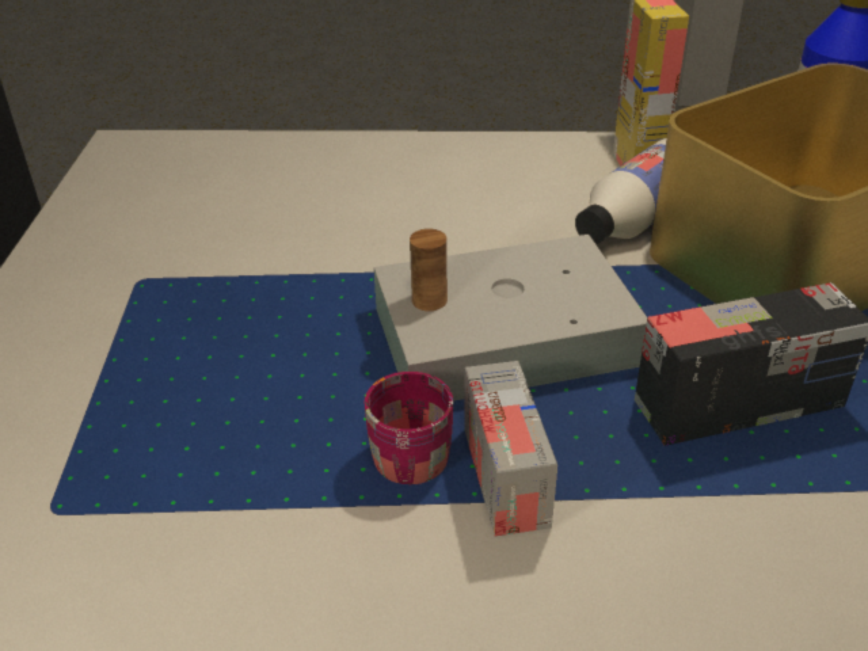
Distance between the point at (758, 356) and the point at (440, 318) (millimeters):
212
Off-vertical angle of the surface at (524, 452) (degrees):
90
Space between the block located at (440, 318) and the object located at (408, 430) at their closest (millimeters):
18
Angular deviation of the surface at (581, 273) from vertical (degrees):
90
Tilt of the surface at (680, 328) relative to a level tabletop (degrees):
0
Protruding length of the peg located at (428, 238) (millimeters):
53
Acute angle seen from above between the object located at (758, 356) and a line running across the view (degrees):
15
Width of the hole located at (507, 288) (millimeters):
24
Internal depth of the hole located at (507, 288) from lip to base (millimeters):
4
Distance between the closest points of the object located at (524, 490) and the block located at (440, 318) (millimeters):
29
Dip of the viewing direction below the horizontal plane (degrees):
38
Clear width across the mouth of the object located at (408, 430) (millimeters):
50
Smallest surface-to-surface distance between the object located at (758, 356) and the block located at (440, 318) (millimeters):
31
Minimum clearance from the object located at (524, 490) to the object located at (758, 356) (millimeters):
86
